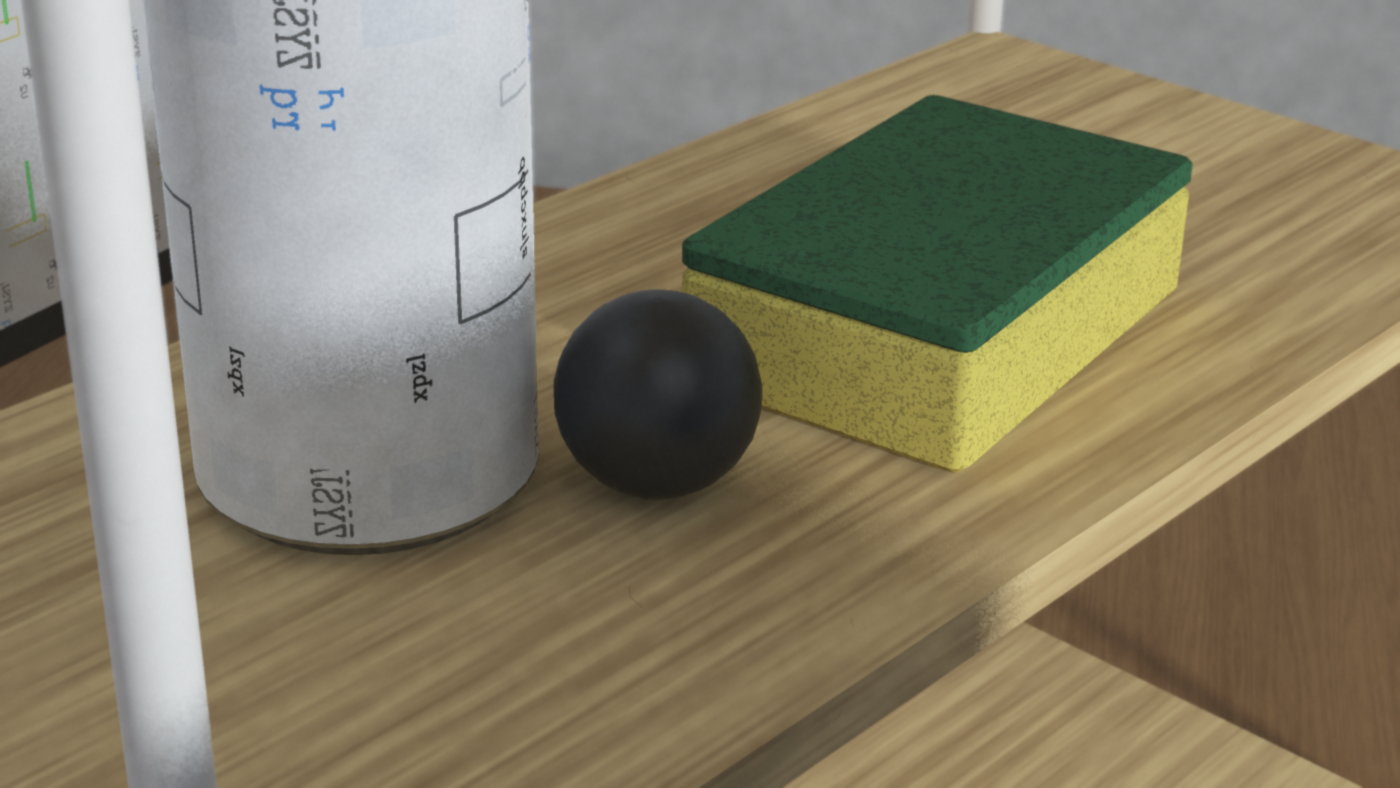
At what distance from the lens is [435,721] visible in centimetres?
36.5

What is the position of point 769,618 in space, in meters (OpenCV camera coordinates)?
(0.012, 0.040, 0.393)

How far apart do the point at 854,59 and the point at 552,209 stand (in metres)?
2.144

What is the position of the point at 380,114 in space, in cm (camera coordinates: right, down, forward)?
(-5.2, -4.6, 36.5)

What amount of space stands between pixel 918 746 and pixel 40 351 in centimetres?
44.1

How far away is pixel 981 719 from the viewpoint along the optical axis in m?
0.697

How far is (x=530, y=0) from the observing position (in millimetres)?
2594

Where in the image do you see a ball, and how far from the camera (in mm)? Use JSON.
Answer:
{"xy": [657, 394], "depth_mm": 403}

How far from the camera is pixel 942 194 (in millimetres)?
475

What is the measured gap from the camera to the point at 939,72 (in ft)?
2.085

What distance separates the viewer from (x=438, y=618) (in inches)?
15.40

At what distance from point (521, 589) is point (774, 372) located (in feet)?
0.264

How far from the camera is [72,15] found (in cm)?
21.4

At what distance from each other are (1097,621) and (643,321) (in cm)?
39.8

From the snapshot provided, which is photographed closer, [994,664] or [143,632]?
[143,632]

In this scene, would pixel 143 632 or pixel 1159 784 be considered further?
pixel 1159 784

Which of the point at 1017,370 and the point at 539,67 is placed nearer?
the point at 1017,370

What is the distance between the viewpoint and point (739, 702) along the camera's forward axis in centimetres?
37.1
